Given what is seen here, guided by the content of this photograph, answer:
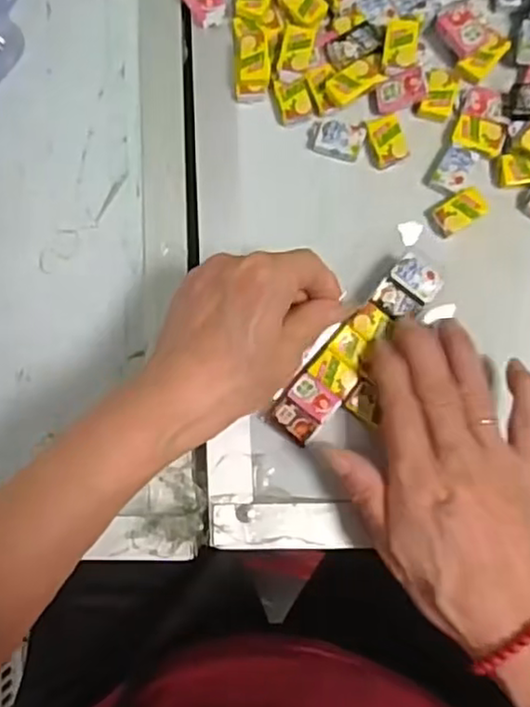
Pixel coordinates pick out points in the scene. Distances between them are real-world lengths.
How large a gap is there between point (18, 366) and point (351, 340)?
189 millimetres

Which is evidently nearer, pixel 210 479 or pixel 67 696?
pixel 210 479

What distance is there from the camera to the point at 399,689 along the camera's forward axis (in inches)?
15.09

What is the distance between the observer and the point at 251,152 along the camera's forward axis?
0.392m

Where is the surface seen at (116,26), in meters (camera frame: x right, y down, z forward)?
(-0.092, -0.195, 0.406)

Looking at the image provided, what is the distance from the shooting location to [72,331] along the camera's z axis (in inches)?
14.83

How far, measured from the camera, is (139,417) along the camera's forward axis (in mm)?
275

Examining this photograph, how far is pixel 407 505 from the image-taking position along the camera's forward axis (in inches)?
12.64

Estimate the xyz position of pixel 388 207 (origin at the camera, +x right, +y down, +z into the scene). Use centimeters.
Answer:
(6.5, -7.9, 38.9)

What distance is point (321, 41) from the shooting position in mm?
400

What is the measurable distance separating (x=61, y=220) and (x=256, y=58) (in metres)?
0.142

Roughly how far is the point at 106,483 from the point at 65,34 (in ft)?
0.939

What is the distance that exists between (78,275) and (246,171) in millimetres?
114

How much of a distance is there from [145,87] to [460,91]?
0.178 m

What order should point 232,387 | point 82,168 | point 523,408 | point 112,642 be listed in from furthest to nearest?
point 112,642
point 82,168
point 523,408
point 232,387

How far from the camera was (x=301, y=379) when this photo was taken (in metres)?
0.365

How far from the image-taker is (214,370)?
11.26 inches

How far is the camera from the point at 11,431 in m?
0.368

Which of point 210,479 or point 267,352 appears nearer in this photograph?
point 267,352

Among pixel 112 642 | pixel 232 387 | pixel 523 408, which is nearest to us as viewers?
pixel 232 387

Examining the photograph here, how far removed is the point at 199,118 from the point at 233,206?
5.8cm

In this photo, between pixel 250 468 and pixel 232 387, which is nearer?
pixel 232 387

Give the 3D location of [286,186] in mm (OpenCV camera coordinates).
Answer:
(9, -92, 388)
